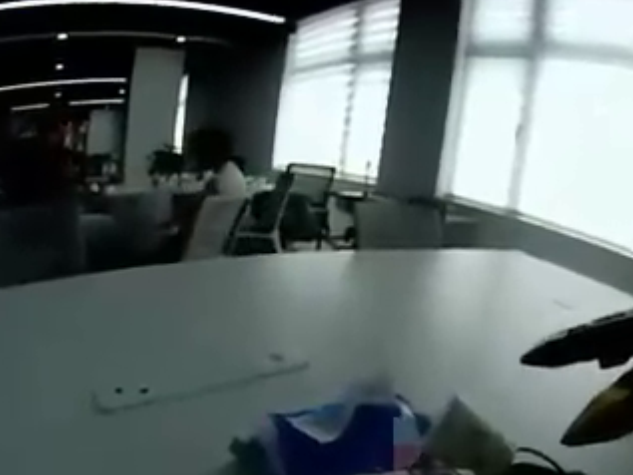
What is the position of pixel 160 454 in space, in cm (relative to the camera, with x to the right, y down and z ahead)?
(-16.1, 20.2, 35.8)

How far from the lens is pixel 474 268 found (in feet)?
3.444

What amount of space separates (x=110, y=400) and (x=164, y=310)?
271mm

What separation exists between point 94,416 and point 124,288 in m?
0.434

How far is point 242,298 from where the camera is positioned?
765mm

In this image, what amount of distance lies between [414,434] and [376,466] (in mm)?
55

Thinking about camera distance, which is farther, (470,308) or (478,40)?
(478,40)

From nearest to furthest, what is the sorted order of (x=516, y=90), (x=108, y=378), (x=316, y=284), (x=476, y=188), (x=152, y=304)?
1. (x=108, y=378)
2. (x=152, y=304)
3. (x=316, y=284)
4. (x=516, y=90)
5. (x=476, y=188)

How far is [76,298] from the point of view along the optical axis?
2.466 ft

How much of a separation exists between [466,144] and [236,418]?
2720mm

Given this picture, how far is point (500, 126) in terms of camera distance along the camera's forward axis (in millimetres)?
2511

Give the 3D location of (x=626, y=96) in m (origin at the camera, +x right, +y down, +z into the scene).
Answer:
(1.572, -0.876, 1.738)

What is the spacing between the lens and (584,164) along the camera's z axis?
79.20 inches

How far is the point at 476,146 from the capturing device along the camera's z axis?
105.95 inches

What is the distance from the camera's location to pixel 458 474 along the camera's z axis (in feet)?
1.001

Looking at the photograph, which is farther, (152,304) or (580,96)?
(580,96)

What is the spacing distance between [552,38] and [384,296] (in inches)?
89.10

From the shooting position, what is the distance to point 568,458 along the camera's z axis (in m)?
0.353

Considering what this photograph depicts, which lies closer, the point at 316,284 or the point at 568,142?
the point at 316,284

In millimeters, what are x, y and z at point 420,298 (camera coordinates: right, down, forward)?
(201, 116, 801)

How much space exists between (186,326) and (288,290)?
0.762 feet

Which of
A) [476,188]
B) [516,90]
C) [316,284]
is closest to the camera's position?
[316,284]

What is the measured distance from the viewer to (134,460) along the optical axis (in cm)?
34.6
